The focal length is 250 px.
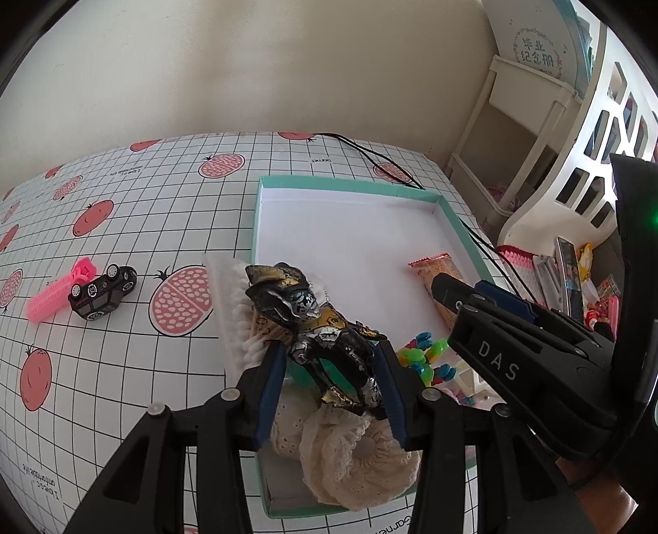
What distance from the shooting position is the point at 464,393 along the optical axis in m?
0.163

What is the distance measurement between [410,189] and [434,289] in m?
0.182

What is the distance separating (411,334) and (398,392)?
0.135 meters

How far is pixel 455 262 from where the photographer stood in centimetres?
27.0

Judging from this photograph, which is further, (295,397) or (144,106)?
(144,106)

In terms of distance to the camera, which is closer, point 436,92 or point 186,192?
point 186,192

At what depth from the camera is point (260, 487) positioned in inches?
3.80

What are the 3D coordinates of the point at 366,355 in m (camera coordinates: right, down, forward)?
(0.017, 0.040, 0.110)

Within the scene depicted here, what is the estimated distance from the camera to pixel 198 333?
0.172 meters

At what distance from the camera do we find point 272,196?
27.0 cm

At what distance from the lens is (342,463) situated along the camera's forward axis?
4.09 inches

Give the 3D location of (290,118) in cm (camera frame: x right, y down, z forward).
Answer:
(-7.4, -29.3, 43.6)

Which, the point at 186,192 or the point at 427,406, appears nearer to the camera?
the point at 427,406

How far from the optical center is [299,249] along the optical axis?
0.777 ft

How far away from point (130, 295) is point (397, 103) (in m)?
0.537

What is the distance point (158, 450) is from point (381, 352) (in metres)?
0.092

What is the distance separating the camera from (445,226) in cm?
29.8

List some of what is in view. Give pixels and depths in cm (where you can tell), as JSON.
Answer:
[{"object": "checked cloth", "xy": [123, 370], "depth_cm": 13.7}, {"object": "cream lace scrunchie", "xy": [354, 457]}, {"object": "pink comb", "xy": [53, 299]}, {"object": "cotton swab pack", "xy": [235, 312], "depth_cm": 13.2}, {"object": "black toy car", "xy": [102, 291]}, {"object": "teal-rimmed box", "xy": [349, 188], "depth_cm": 28.5}]
